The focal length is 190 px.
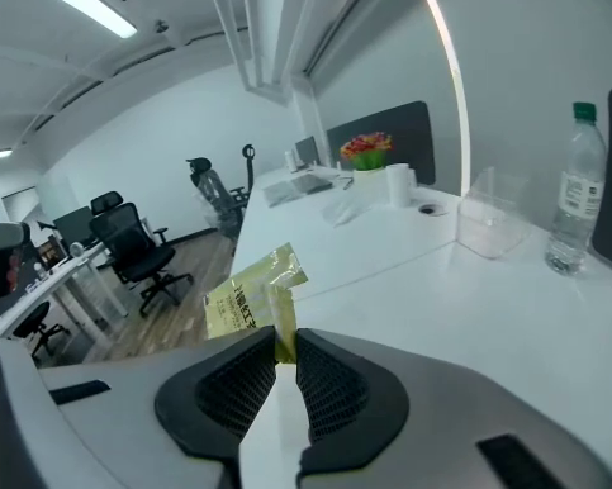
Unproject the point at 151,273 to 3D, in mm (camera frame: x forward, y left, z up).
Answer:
(1314, 1290, -256)

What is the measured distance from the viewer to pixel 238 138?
8.246 feet

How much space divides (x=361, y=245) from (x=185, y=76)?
137.56 inches

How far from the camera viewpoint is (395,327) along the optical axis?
198mm

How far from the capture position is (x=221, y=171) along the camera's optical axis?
2647 millimetres

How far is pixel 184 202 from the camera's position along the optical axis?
269.6 centimetres

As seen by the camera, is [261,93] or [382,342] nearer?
[382,342]

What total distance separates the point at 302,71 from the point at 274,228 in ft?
7.198

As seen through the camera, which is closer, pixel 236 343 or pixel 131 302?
pixel 236 343

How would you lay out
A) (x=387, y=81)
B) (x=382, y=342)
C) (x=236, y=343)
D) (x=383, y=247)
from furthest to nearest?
(x=387, y=81), (x=383, y=247), (x=382, y=342), (x=236, y=343)

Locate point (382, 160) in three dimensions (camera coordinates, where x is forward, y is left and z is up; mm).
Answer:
(563, -245, 264)

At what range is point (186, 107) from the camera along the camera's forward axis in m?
2.130

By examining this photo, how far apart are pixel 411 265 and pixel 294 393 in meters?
0.232

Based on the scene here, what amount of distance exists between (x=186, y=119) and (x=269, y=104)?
1272 mm

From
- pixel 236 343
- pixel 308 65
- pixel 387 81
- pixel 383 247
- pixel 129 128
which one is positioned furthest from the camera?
pixel 129 128

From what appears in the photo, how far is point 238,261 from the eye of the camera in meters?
0.411

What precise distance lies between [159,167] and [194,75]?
60.84 inches

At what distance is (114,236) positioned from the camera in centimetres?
132.5

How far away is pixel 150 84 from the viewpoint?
5.925 feet

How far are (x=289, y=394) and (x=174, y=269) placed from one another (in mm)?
2623

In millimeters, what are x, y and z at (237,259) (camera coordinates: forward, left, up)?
(427, 158, -35)

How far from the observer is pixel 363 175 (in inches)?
23.03

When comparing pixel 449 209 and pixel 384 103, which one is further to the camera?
pixel 384 103
